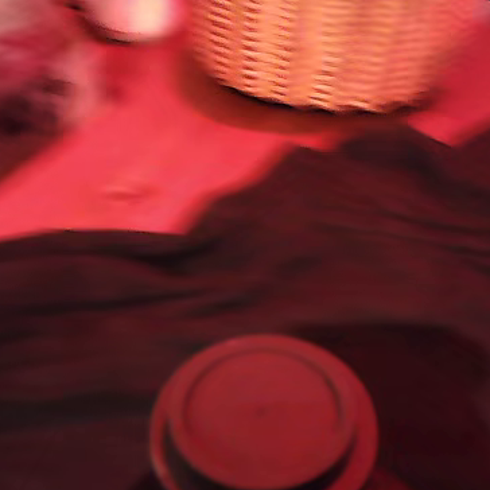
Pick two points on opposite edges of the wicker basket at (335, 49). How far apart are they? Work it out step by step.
Actual span ≈ 20.0 cm
Edges: (195, 49), (454, 49)
Apparent span = 454 − 195 = 259 px
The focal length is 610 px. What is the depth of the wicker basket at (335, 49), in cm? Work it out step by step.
Depth = focal length × actual span / apparent span = 610 × 20.0 / 259 = 47.1 cm
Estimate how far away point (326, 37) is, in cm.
42.9
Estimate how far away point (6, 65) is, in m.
0.384
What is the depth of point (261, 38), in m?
0.439
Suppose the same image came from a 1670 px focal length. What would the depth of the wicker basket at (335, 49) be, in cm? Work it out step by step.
Depth = focal length × actual span / apparent span = 1670 × 20.0 / 259 = 129.0 cm
